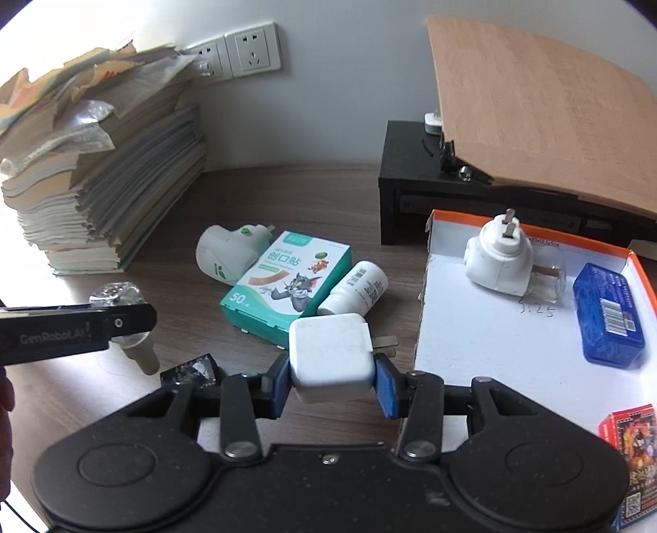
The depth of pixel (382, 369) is 114 millimetres.
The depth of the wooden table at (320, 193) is 392 millimetres.
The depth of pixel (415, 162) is 269 millimetres.
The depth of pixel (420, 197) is 264 millimetres.
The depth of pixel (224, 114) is 439 millimetres.
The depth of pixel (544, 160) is 205 millimetres.
